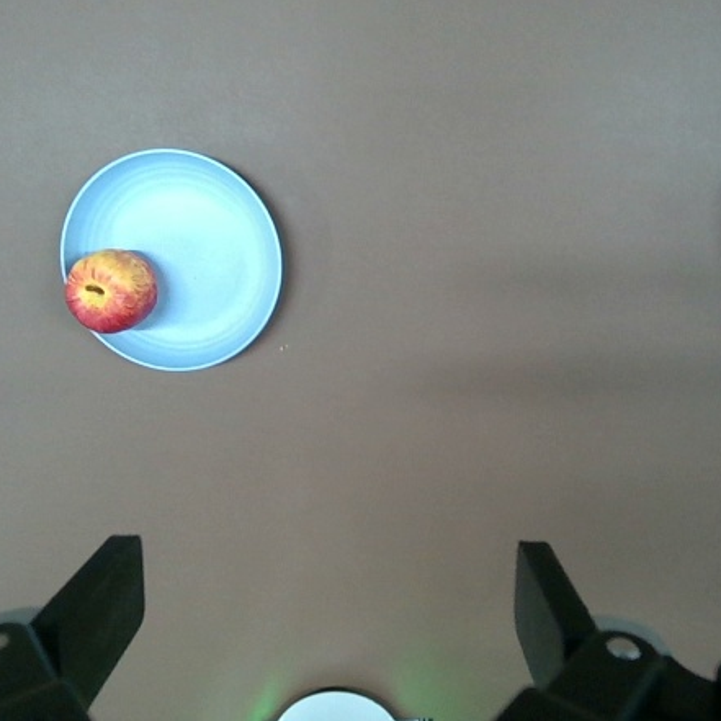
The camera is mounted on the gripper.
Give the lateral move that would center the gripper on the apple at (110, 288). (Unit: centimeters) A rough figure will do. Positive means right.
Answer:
-21
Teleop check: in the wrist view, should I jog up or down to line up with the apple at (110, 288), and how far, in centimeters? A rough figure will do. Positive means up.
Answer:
7
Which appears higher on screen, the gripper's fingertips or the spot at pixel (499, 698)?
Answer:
the gripper's fingertips
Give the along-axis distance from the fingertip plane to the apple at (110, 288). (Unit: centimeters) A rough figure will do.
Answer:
38
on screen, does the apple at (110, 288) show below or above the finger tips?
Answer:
above
